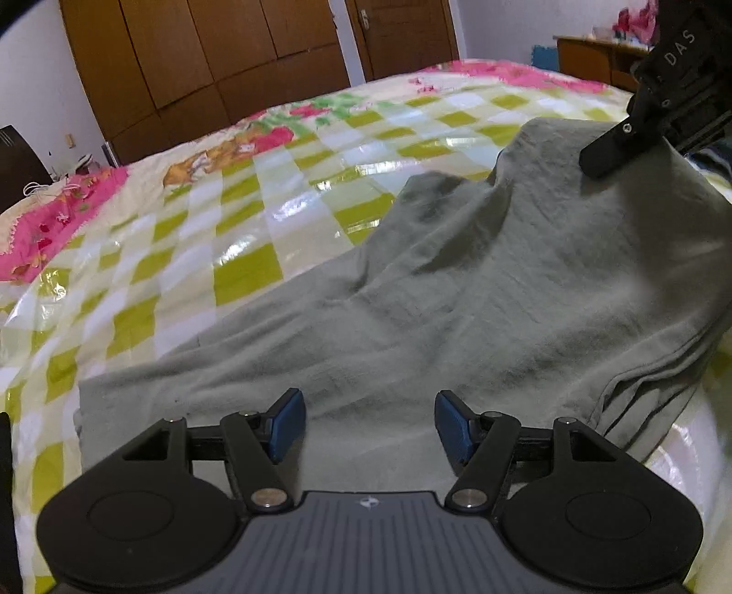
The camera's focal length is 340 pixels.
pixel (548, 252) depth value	17.2 centimetres
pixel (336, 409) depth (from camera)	15.6 centimetres
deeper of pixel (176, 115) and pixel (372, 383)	pixel (176, 115)
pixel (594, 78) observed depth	102.3 centimetres
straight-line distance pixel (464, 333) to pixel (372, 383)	5.3 centimetres
